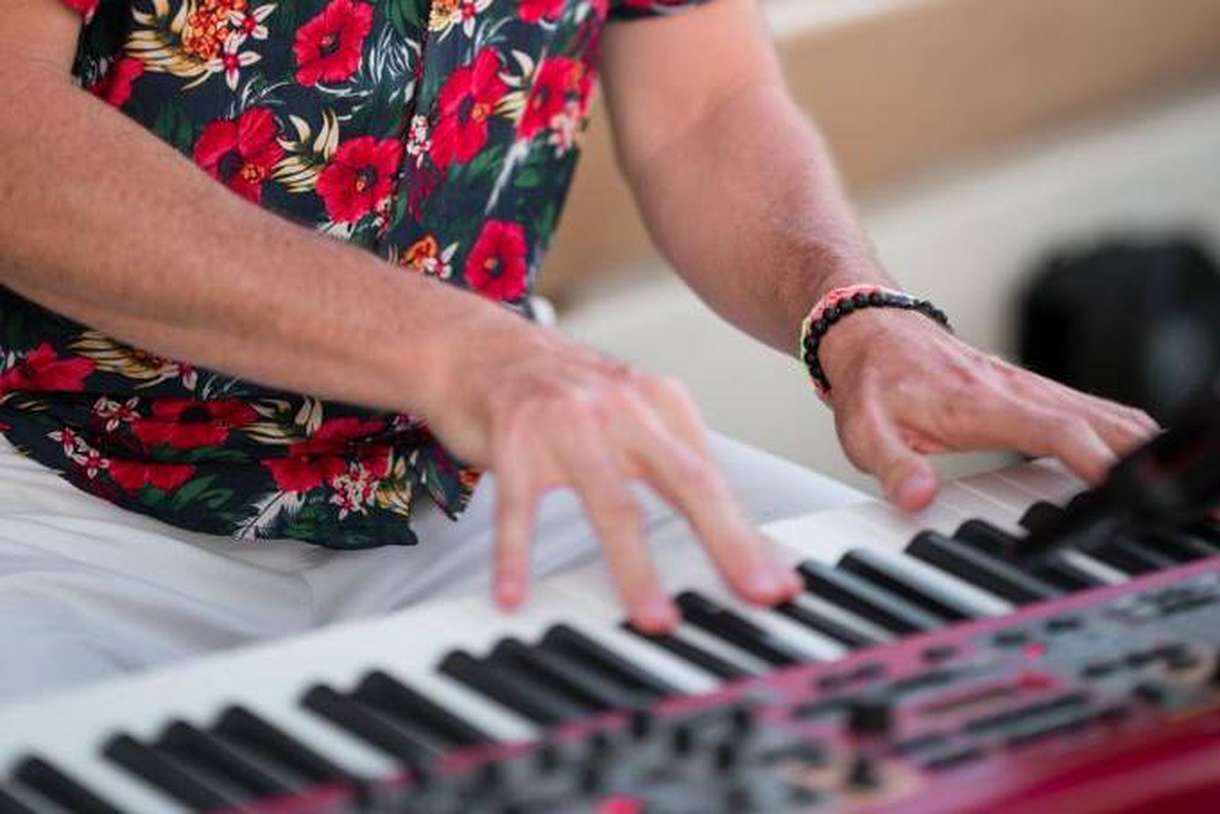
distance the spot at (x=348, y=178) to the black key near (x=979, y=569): 2 feet
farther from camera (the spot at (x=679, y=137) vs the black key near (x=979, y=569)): The spot at (x=679, y=137)
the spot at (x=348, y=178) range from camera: 7 feet
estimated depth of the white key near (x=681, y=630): 6 feet
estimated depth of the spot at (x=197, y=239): 6 feet
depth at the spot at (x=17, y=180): 6 feet
